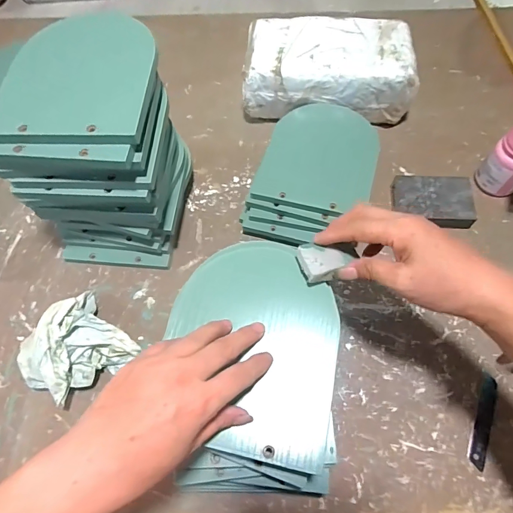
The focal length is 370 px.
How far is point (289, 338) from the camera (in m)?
0.314
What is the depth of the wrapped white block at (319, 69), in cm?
56.3
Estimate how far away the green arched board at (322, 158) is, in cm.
48.5
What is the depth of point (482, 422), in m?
0.395
